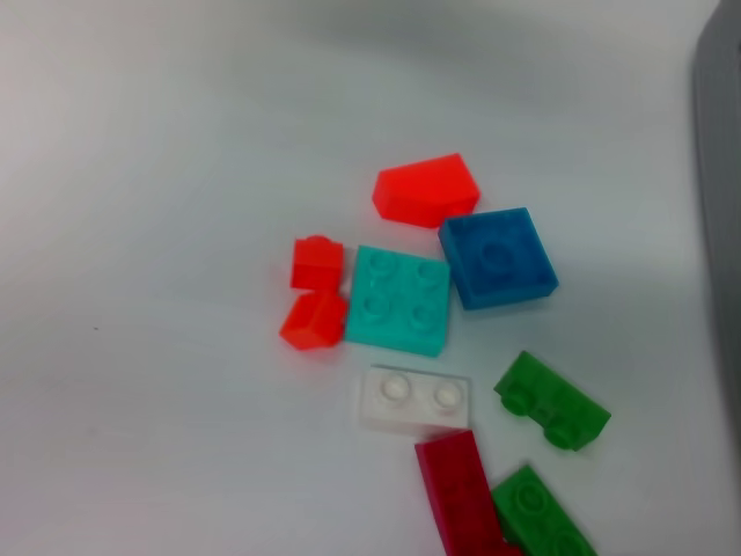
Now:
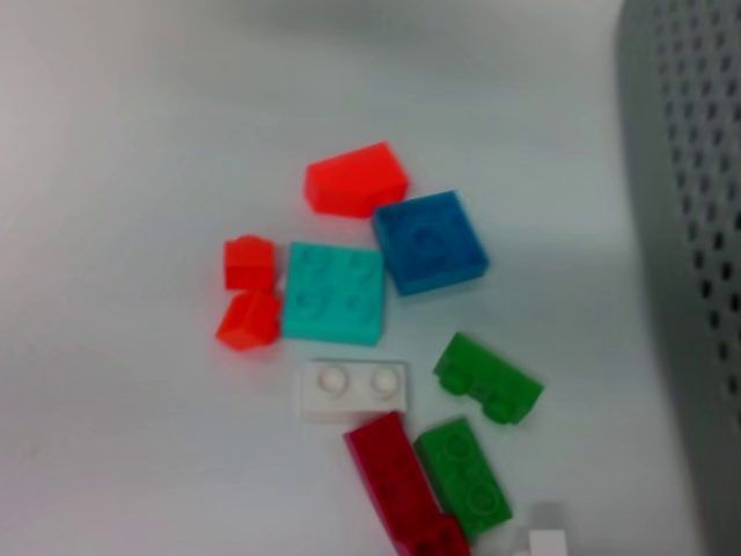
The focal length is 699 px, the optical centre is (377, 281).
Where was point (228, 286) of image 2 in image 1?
[294, 285]
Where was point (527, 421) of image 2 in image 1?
[590, 447]
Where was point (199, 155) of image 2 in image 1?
[271, 153]
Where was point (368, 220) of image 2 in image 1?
[436, 231]
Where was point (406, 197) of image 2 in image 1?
[476, 210]
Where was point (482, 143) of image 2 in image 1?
[552, 161]
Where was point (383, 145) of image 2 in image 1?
[457, 157]
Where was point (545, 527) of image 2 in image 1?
out of view
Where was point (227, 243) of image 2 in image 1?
[297, 242]
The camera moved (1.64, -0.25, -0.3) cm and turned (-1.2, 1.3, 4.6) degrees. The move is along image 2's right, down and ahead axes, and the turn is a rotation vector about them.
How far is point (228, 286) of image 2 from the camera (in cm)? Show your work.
In image 1: (294, 285)
Lens distortion: small
With the camera's turn undone = (294, 285) rotated by (1.2, -1.3, -4.6) degrees = (278, 278)
Shift in x = 278 - 228 = 50 px
Pixels from centre = 278 - 377 = -99 px
Depth = (focal length · move right - pixels from centre · move ahead) / shift = (699 · 1.64 - (-99) · (-0.3)) / 50 = (1146.36 - 29.7) / 50 = 1116.66 / 50 = 22.3 cm
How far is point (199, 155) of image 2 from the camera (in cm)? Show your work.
In image 1: (271, 153)
Lens distortion: small
With the camera's turn undone = (271, 153) rotated by (1.2, -1.3, -4.6) degrees = (244, 147)
Shift in x = 244 - 199 = 45 px
Pixels from centre = 244 - 377 = -133 px
Depth = (focal length · move right - pixels from centre · move ahead) / shift = (699 · 1.64 - (-133) · (-0.3)) / 45 = (1146.36 - 39.9) / 45 = 1106.46 / 45 = 24.6 cm
